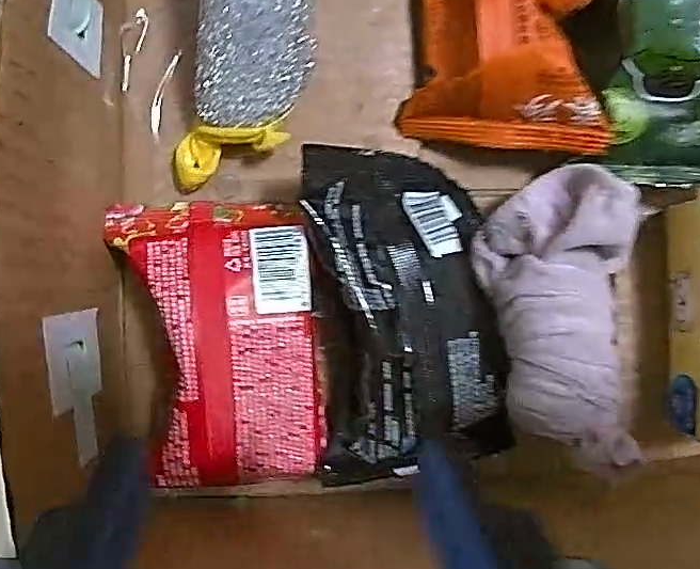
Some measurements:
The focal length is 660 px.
What's the camera depth reading for the red packet at <239, 343>?
Answer: 0.212 metres
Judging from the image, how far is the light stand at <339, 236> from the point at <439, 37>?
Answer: Not in the image
Depth reading at the black packet?
Answer: 0.222 metres
